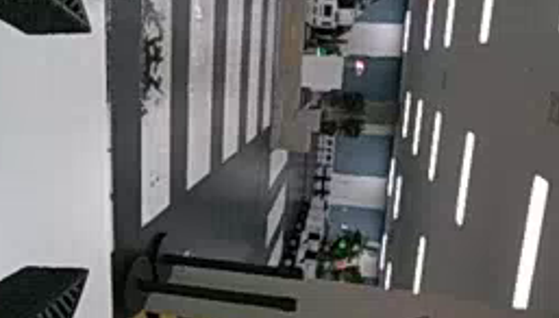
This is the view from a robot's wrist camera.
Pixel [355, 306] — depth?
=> approx. 2.92 m
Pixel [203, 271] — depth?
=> approx. 3.23 m
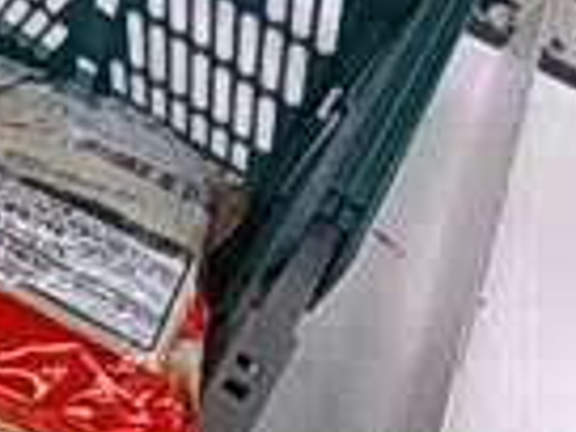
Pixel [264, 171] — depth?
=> approx. 0.33 m
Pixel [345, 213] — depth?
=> approx. 0.19 m
